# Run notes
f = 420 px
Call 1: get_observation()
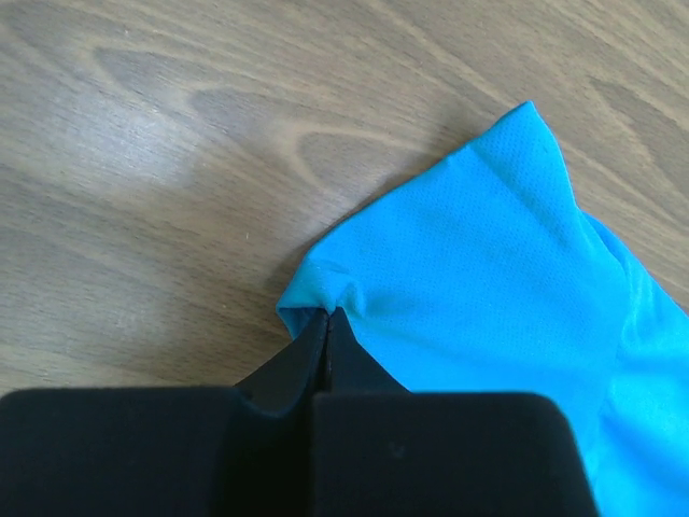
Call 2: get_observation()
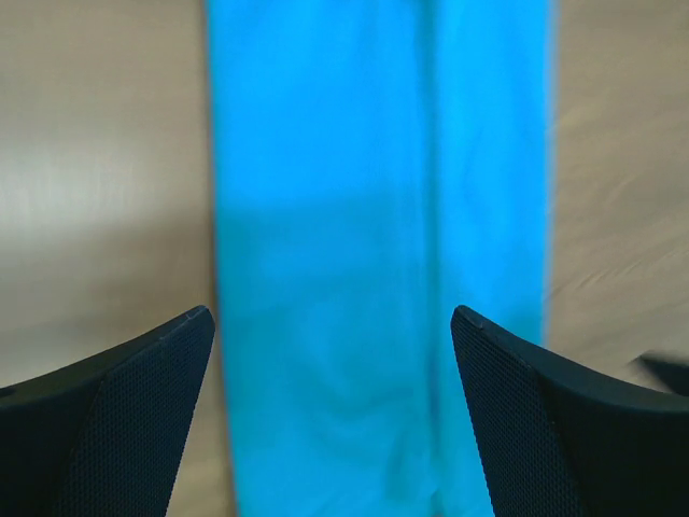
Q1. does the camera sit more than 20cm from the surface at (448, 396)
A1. Yep

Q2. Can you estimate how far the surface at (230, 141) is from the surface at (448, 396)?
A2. About 21.3cm, straight-line.

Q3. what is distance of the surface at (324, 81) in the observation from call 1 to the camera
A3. Approximately 14.1cm.

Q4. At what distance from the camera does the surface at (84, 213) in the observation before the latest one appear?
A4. The depth is 12.6cm.

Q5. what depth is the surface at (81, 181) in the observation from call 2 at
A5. About 19.4cm from the camera.

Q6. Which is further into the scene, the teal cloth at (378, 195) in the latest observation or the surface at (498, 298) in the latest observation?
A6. Probably the surface at (498, 298) in the latest observation.

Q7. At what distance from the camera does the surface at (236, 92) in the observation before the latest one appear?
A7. I'd estimate 13.3cm.

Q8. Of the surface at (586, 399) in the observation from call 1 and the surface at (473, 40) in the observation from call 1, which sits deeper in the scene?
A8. The surface at (586, 399) in the observation from call 1 is further.

